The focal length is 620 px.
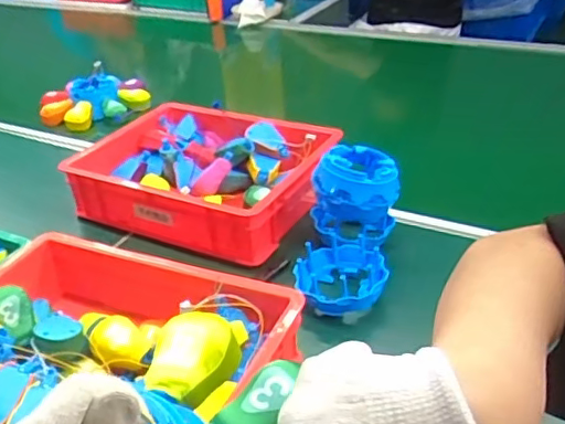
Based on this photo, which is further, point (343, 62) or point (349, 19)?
point (349, 19)

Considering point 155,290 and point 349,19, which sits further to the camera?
point 349,19

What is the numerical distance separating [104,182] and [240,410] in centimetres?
60.1

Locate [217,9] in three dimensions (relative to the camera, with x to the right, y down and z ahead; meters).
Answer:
(-0.205, -0.641, 1.965)

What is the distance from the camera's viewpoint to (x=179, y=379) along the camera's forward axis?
0.336m

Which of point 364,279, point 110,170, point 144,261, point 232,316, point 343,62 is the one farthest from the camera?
point 343,62

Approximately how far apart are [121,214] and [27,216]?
25.3 centimetres

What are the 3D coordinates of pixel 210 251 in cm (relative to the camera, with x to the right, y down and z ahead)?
(-9.5, 5.2, 81.8)

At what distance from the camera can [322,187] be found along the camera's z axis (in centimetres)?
76.0

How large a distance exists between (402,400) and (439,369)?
0.062ft

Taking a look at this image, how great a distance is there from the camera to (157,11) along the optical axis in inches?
82.39

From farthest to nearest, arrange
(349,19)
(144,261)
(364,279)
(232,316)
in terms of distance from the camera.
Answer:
(349,19), (364,279), (144,261), (232,316)

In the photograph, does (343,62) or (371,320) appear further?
(343,62)

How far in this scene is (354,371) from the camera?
0.245m

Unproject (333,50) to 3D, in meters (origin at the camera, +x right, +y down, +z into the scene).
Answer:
(0.171, -0.540, 2.081)

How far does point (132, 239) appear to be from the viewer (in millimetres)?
863

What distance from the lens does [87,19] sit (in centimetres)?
223.9

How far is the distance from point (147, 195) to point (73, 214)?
0.188 metres

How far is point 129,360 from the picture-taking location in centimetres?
60.1

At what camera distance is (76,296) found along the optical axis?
2.415 ft

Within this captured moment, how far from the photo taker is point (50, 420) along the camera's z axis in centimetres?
23.7

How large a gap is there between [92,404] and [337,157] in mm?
555

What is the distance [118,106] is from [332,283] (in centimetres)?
72.2
